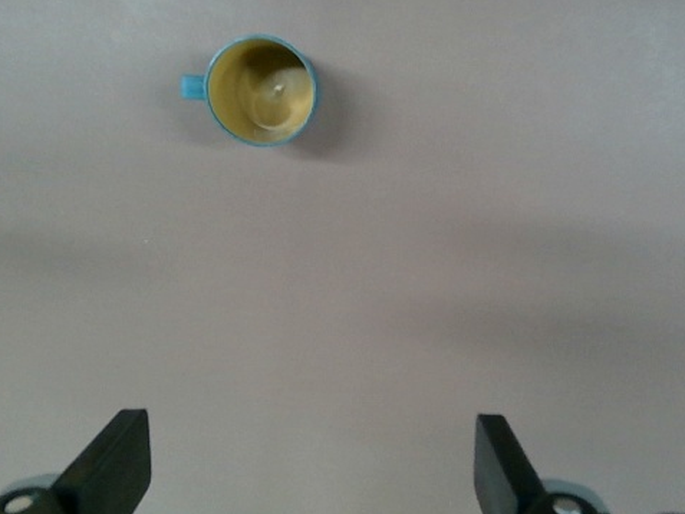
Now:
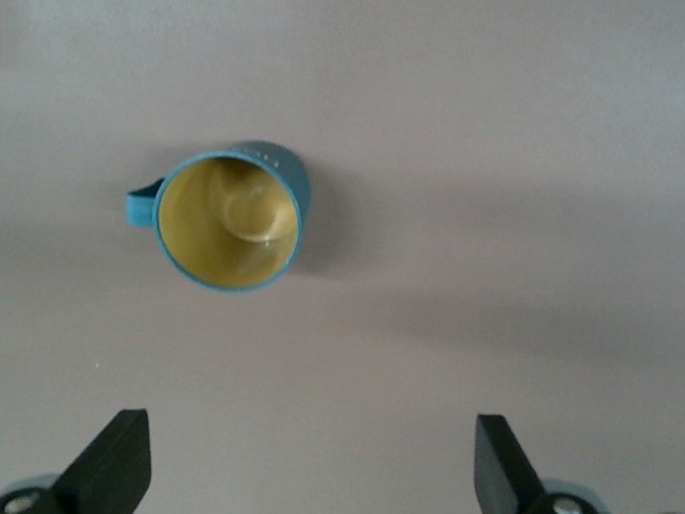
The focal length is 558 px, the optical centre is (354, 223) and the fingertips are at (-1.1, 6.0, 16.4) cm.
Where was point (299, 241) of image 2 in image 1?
[310, 118]
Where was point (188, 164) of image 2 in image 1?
[231, 45]
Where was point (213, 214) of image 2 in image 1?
[242, 107]
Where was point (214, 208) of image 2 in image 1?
[243, 102]
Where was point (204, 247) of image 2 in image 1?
[237, 120]
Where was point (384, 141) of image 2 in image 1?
[379, 48]
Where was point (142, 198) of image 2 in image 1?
[194, 77]
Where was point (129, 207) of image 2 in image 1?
[184, 84]
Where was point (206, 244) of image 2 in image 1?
[239, 121]
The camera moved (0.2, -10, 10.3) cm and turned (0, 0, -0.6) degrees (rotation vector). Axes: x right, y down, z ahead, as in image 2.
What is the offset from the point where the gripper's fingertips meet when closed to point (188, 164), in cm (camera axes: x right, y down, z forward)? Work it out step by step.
Same point in image 1: (231, 45)
Lens distortion: small
With the camera's turn undone = (231, 45) rotated by (0, 0, 0.6) degrees = (233, 44)
Shift in y = 44 - 164 = -120 px
Pixels from centre = 44 - 223 = -179 px
Depth = (focal length * move down - pixels from centre * move ahead) / shift = (558 * (-10) - (-179) * 10.3) / (-120) = (-5580 - (-1843.7)) / (-120) = -3736.3 / (-120) = 31.1 cm
Right of the camera = (x - centre x) * depth / focal length = (188 - 354) * 31.1 / 558 = -9.3 cm
Down from the camera = (y - centre y) * depth / focal length = (164 - 223) * 31.1 / 558 = -3.3 cm
From the fingertips = (right, down, depth) - fingertips = (-9.3, -3.3, 31.1) - (-1.1, 6.0, 16.4) = (-8.2, -9.3, 14.7) cm
Would the fingertips close on that exact spot? no
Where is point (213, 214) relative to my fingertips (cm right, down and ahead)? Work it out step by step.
Same point in image 1: (242, 107)
Lens distortion: small
With the camera's turn undone = (242, 107) rotated by (0, 0, 0.6) degrees = (243, 106)
Shift in y = 106 - 214 = -108 px
Pixels from centre = 106 - 223 = -117 px
Depth = (focal length * move down - pixels from centre * move ahead) / shift = (558 * (-10) - (-117) * 10.3) / (-108) = (-5580 - (-1205.1)) / (-108) = -4374.9 / (-108) = 40.5 cm
Right of the camera = (x - centre x) * depth / focal length = (213 - 354) * 40.5 / 558 = -10.2 cm
Down from the camera = (y - centre y) * depth / focal length = (214 - 223) * 40.5 / 558 = -0.7 cm
From the fingertips = (right, down, depth) - fingertips = (-10.2, -0.7, 40.5) - (-1.1, 6.0, 16.4) = (-9.1, -6.7, 24.1) cm
Would the fingertips close on that exact spot? no
